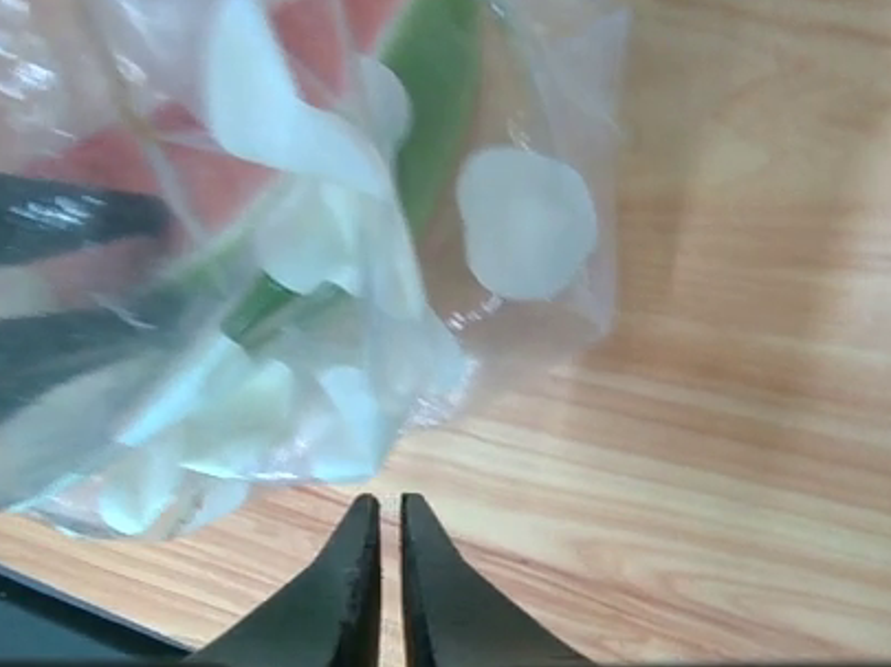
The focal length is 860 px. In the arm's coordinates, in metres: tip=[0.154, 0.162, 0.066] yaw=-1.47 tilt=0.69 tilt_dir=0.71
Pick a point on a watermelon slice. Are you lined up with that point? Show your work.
Watermelon slice: pixel (419, 34)
Spot straight below the gripper: (500, 422)
Error right in the picture: about -0.012 m
Error up in the picture: about 0.082 m
Picture right, in the arm's axes = (cos(yaw), sin(yaw)) = (cos(-1.47), sin(-1.47)) = (0.101, -0.995)
Picture up, in the arm's axes = (-sin(yaw), cos(yaw)) = (0.995, 0.101)
Move = error right * picture right + error up * picture up = -0.012 * (0.101, -0.995) + 0.082 * (0.995, 0.101) = (0.080, 0.020) m
New position = tip + move = (0.154, 0.162) + (0.080, 0.020) = (0.234, 0.182) m
Distance to move = sqrt(0.080^2 + 0.020^2) = 0.082 m
Lined up (within 0.02 m)? 0.082 >= 0.02, so no
